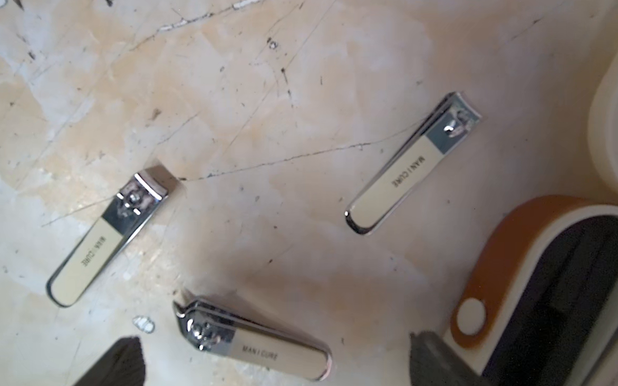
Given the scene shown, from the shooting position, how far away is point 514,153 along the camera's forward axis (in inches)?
5.69

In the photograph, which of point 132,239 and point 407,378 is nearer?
point 132,239

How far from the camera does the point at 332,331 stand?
0.141 meters

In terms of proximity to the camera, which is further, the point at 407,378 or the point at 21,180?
the point at 407,378

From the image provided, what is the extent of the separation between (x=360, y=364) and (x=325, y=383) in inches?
0.60

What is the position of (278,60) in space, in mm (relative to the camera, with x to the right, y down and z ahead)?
(-12, -46, 128)

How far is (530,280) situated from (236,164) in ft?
0.356

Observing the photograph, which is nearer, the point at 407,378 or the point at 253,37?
the point at 253,37

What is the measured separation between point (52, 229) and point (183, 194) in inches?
1.95

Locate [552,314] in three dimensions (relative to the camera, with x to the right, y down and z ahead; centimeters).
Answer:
(8.3, 3.8, 13.6)

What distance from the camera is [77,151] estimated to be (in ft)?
0.396

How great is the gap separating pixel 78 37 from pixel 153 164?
5.1 cm

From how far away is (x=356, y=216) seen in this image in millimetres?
135

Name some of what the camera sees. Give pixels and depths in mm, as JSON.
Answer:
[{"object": "loose clipper", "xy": [253, 342], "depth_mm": 133}]

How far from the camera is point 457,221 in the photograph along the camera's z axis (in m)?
0.144

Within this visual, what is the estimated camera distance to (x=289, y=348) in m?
0.137

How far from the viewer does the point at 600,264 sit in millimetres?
136

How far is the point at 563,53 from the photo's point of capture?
0.471 feet
